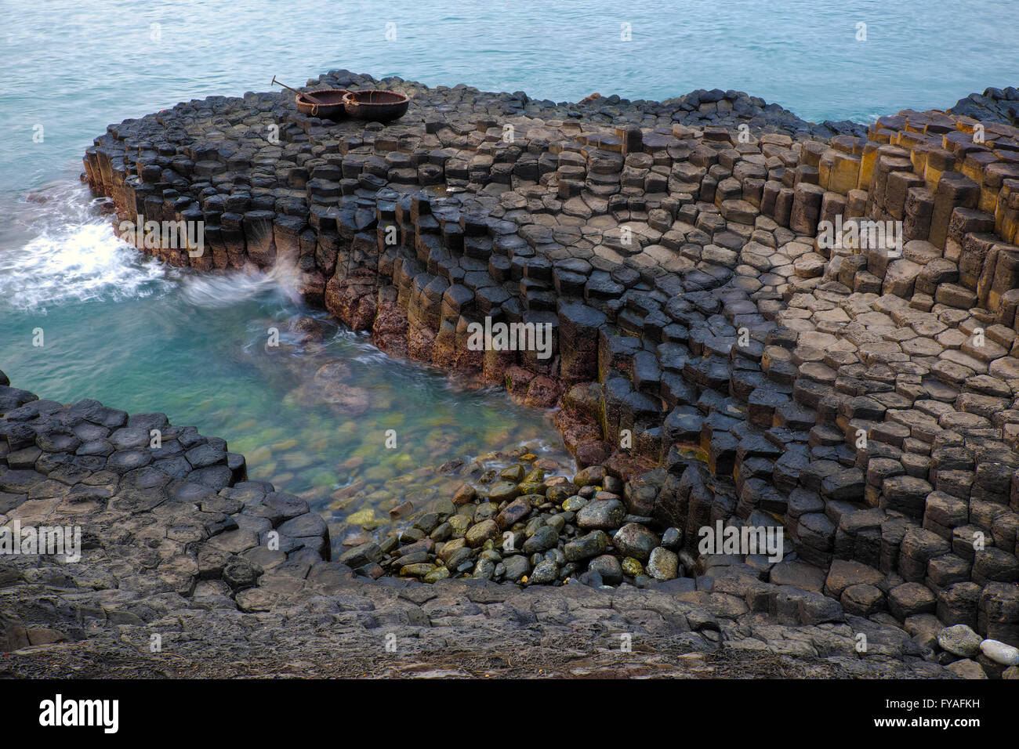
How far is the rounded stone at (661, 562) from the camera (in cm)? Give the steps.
Endpoints: (661, 546), (661, 581)
True size ≈ 28.2 cm
Size in pixels = 581 - 546 = 35 px
Focal length ≈ 800 px
Depth = focal length × true size / size in pixels = 800 × 28.2 / 35 = 644.6 cm
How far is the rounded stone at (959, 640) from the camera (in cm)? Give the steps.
Endpoints: (936, 639), (982, 639)
True size ≈ 27.5 cm
Size in pixels = 982 - 936 = 46 px
Depth = focal length × true size / size in pixels = 800 × 27.5 / 46 = 478.3 cm
